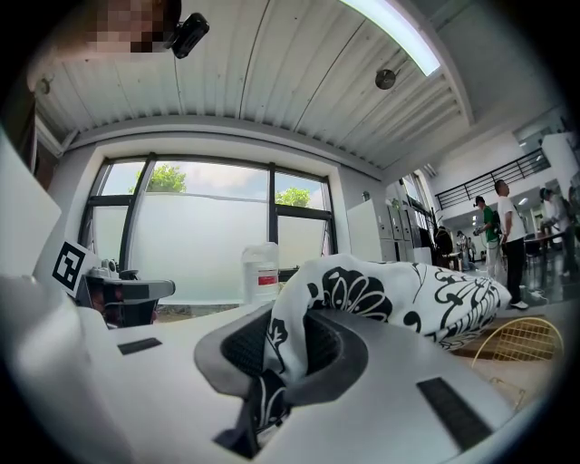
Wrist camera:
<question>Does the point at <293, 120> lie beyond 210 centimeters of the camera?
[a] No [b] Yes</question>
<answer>[a] No</answer>
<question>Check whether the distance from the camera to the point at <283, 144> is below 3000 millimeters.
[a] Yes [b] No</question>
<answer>[a] Yes</answer>
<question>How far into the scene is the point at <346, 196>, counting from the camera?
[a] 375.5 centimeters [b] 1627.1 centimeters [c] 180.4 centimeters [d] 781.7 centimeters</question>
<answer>[c] 180.4 centimeters</answer>
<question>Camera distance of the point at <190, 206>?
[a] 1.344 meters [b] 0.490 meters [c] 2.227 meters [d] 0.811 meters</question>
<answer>[a] 1.344 meters</answer>
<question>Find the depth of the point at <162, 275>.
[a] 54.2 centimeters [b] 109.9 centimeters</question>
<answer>[b] 109.9 centimeters</answer>
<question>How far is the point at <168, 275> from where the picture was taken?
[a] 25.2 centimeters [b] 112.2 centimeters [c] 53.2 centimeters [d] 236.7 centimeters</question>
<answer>[b] 112.2 centimeters</answer>
